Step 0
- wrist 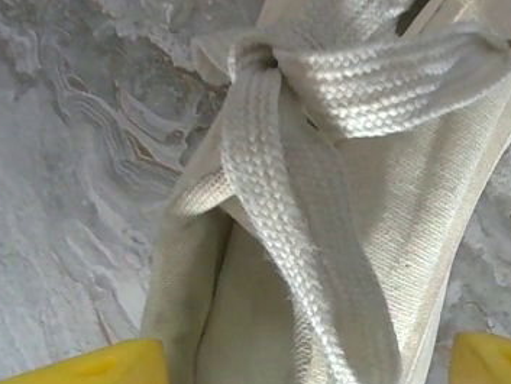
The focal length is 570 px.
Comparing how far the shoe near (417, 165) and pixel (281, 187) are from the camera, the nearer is pixel (281, 187).
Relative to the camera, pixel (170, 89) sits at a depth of 25 centimeters.
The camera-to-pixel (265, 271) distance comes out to 14 centimeters.
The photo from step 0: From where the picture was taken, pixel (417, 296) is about 14 centimeters away.
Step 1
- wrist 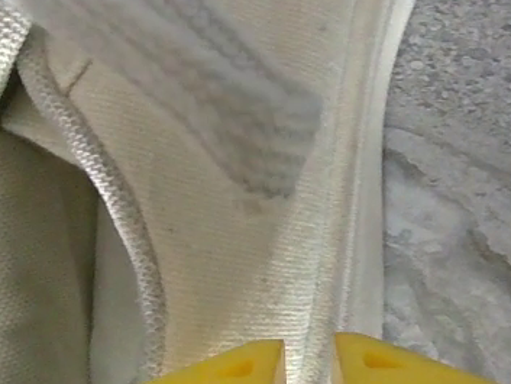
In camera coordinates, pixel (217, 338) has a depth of 13 centimeters.
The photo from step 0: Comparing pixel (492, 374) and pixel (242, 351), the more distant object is pixel (242, 351).
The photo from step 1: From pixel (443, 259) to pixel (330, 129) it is 4 centimeters.
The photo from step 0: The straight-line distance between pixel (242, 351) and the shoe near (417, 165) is 7 centimeters.
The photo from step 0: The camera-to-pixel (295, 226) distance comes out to 11 centimeters.
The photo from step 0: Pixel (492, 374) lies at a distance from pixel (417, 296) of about 7 centimeters.
